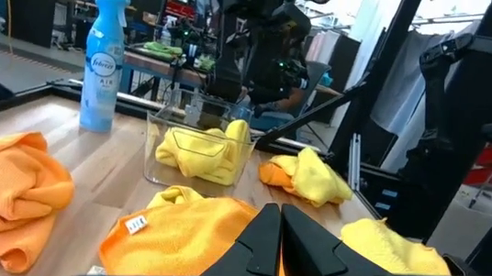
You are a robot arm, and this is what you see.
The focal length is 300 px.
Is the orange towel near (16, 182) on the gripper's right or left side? left
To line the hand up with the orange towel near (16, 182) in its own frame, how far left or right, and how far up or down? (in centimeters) left 24.9 centimeters, then down 5.9 centimeters
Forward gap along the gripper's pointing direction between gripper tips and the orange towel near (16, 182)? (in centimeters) 17.2 centimeters
